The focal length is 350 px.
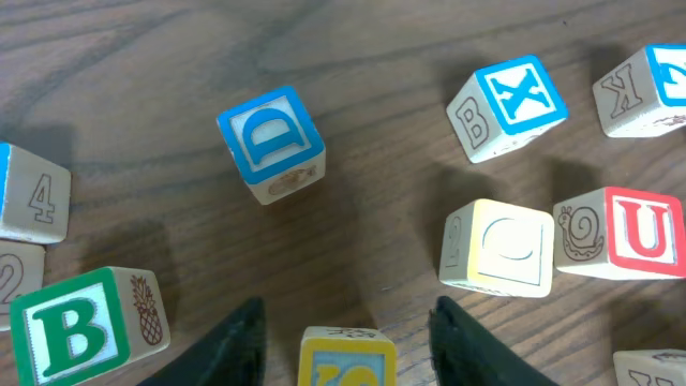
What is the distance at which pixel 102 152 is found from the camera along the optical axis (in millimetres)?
147

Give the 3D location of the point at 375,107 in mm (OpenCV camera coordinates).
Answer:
(14, -40, 163)

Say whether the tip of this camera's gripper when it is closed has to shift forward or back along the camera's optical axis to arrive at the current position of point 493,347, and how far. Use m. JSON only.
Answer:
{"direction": "back", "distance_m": 0.030}

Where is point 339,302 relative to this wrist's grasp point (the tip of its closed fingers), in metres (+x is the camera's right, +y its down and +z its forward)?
(-0.002, 0.010, 0.044)

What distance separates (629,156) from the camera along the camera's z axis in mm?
168

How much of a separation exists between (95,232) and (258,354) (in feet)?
0.319

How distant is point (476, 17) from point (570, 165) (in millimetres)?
90

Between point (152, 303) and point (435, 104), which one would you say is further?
point (435, 104)

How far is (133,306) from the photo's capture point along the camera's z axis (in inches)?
4.40

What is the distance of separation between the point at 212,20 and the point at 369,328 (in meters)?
0.159

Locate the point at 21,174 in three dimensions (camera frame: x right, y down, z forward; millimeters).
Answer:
(-111, -6, 118)

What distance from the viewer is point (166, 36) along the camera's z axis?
0.164 meters

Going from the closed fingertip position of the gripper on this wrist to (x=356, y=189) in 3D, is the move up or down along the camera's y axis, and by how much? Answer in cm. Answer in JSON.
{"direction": "up", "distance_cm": 3.5}

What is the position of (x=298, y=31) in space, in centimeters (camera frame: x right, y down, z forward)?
(-2.3, -7.9, 17.1)

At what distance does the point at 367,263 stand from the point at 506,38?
0.138m

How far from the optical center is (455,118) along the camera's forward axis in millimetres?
158

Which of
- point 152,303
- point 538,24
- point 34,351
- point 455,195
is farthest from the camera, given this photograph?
point 538,24

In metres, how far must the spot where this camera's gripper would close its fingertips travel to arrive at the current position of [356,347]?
0.019

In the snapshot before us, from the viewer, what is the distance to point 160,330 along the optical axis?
0.124 meters

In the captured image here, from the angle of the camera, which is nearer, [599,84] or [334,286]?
[334,286]

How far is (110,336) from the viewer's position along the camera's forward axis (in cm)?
10.3

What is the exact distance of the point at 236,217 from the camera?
5.70 inches

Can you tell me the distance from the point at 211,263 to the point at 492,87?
0.429 feet

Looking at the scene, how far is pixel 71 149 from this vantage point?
14.6cm

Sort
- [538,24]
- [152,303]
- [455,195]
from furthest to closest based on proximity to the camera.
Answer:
[538,24] → [455,195] → [152,303]

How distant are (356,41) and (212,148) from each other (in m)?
0.087
